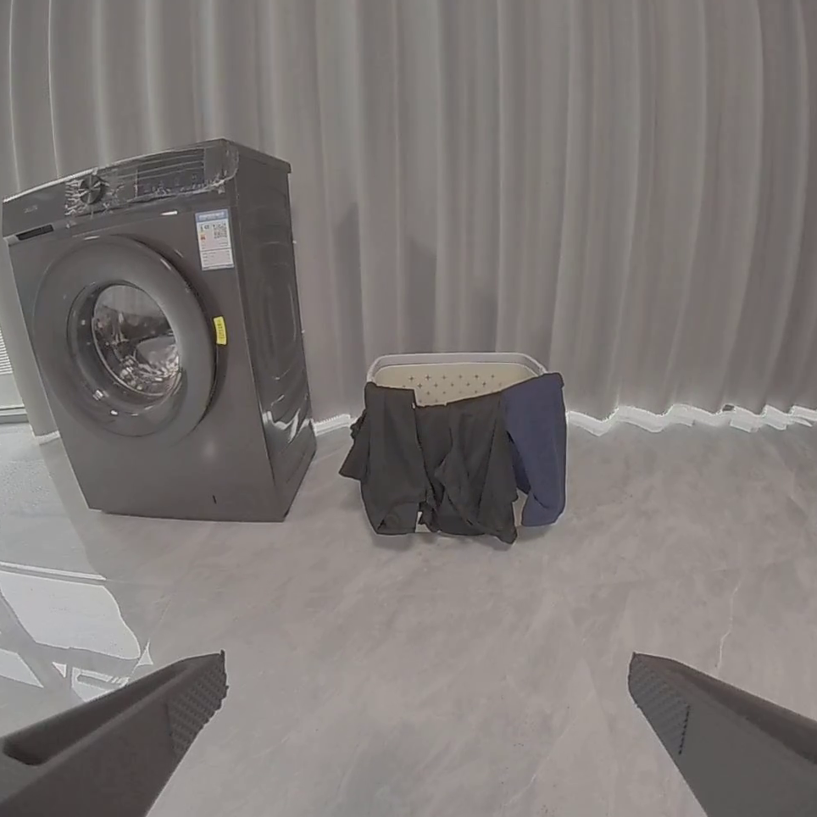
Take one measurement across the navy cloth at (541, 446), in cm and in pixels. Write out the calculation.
Actual span ≈ 28.8 cm
Opposite edges: (530, 380), (554, 521)
Apparent span = √((554 − 530)² + (521 − 380)²) = 143 px
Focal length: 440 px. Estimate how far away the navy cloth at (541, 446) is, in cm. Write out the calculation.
Distance = focal length × actual span ÷ apparent span = 440 × 28.8 ÷ 143 = 88.6 cm
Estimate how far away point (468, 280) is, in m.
1.313
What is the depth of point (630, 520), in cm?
100.4
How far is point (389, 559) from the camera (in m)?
0.923
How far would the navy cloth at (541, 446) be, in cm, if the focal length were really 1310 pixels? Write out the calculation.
Distance = focal length × actual span ÷ apparent span = 1310 × 28.8 ÷ 143 = 263.8 cm
